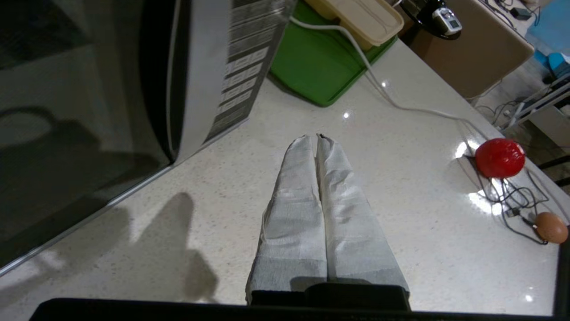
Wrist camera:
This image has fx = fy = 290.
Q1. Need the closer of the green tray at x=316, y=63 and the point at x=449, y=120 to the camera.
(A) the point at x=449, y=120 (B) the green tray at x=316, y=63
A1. B

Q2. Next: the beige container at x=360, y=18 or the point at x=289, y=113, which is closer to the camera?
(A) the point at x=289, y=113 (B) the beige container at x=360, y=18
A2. A

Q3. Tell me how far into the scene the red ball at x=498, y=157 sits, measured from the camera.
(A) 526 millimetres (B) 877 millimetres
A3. A

